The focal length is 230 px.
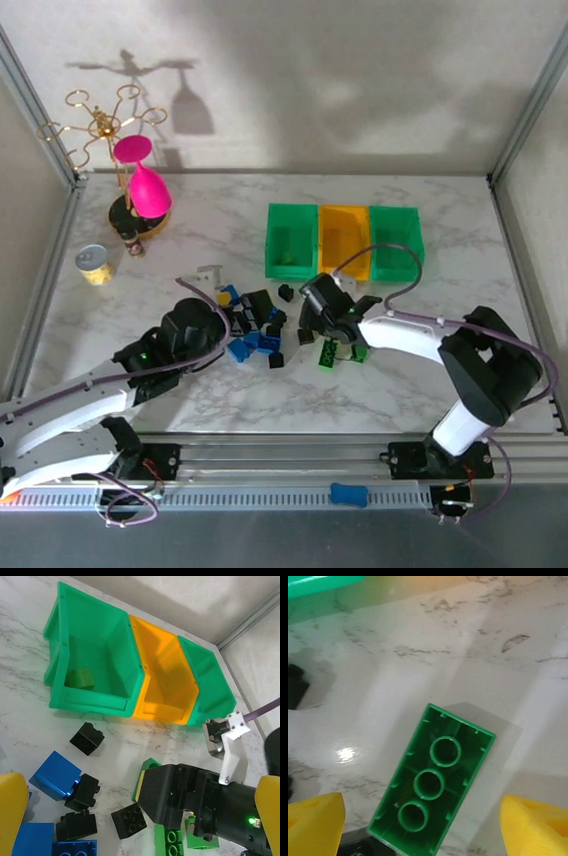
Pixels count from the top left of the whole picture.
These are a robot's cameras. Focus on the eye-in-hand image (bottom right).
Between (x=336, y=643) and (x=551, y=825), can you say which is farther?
(x=336, y=643)

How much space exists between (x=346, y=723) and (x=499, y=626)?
99 millimetres

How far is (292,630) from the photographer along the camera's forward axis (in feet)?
0.47

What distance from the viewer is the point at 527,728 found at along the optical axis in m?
0.11

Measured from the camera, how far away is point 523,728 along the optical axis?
0.11 metres

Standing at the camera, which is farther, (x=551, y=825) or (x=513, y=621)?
(x=513, y=621)

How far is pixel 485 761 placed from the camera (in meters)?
0.12

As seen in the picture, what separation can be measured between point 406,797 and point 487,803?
1.61 inches

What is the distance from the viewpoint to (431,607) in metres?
0.13

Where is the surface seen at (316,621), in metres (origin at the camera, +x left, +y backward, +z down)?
(0.069, -0.140, -0.058)

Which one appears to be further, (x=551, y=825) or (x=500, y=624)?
(x=500, y=624)

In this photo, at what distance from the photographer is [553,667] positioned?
113mm

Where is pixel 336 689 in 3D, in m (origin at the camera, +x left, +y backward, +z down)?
(0.054, -0.134, -0.016)

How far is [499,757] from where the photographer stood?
0.12 m

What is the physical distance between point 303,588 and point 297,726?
3.03 inches

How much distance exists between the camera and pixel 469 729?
0.11 meters

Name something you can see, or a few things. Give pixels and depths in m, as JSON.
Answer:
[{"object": "upturned green lego", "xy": [433, 780], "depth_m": 0.111}]
